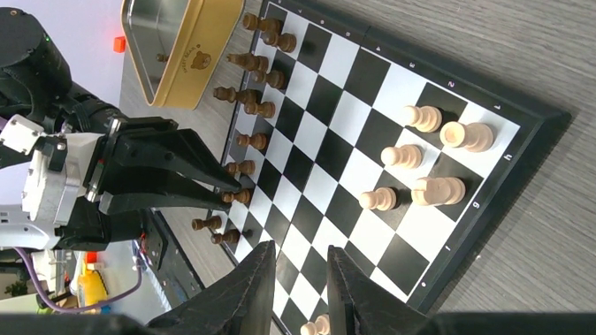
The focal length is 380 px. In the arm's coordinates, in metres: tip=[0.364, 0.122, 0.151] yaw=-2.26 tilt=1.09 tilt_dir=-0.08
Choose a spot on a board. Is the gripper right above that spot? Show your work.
Board: pixel (357, 73)
Going straight down, the gripper lands at: (452, 228)
Offset right in the image ~ -0.074 m
Offset up in the image ~ 0.107 m
Image right, in the arm's axes = (cos(yaw), sin(yaw)) = (cos(-2.26), sin(-2.26)) = (-0.636, -0.772)
Image up, in the arm's axes = (-sin(yaw), cos(yaw)) = (0.772, -0.636)
Move = offset right * image right + offset up * image up = -0.074 * (-0.636, -0.772) + 0.107 * (0.772, -0.636) = (0.130, -0.011) m
Target = tip + move = (0.364, 0.122) + (0.130, -0.011) = (0.494, 0.111) m
Length of the move = sqrt(0.130**2 + (-0.011)**2) = 0.130 m
Lined up (within 0.02 m)? 0.130 >= 0.02, so no
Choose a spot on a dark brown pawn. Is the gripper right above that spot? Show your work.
Dark brown pawn: pixel (211, 222)
Going straight down, the gripper lands at: (452, 228)
Offset right in the image ~ -0.292 m
Offset up in the image ~ -0.018 m
Image right, in the arm's axes = (cos(yaw), sin(yaw)) = (cos(-2.26), sin(-2.26)) = (-0.636, -0.772)
Image up, in the arm's axes = (-sin(yaw), cos(yaw)) = (0.772, -0.636)
Move = offset right * image right + offset up * image up = -0.292 * (-0.636, -0.772) + (-0.018) * (0.772, -0.636) = (0.172, 0.237) m
Target = tip + move = (0.364, 0.122) + (0.172, 0.237) = (0.536, 0.359) m
Length of the move = sqrt(0.172**2 + 0.237**2) = 0.293 m
Lined up (within 0.02 m)? 0.293 >= 0.02, so no
